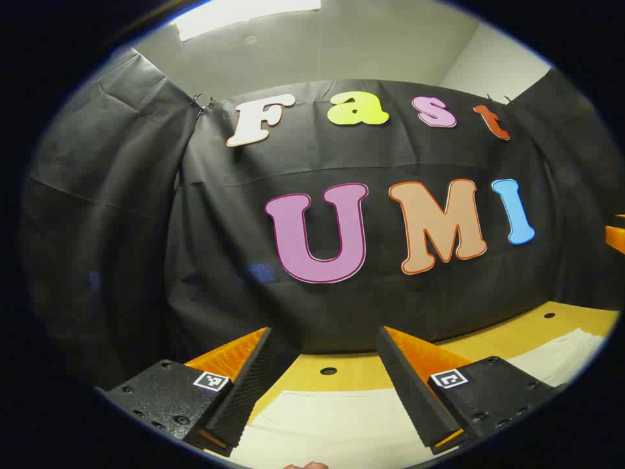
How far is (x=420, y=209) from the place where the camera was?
0.58 m

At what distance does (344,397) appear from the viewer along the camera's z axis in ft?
1.14

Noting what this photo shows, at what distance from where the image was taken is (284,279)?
2.086 feet

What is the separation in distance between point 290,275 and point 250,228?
214mm

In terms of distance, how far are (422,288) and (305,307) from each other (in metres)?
0.37

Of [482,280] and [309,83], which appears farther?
[309,83]

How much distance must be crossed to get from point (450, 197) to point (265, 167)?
2.055 ft

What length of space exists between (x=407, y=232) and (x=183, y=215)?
2.473ft

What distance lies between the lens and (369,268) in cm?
58.6

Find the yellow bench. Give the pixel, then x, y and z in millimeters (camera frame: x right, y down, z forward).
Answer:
(366, 371), at (150, 459, 475)

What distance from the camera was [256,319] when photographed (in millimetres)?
642

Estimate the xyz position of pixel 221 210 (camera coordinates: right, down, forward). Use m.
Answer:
(-0.307, -0.093, 0.649)

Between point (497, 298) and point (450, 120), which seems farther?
point (450, 120)

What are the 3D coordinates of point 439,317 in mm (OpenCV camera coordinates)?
(414, 312, 545)

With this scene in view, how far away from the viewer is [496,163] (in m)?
0.58

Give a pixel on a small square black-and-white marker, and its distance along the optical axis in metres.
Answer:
(211,380), 0.056 metres

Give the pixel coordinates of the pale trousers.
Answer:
(327, 423)

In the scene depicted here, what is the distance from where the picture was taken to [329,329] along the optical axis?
614 mm

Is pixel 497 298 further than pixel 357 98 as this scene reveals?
No

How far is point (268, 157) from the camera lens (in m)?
0.66
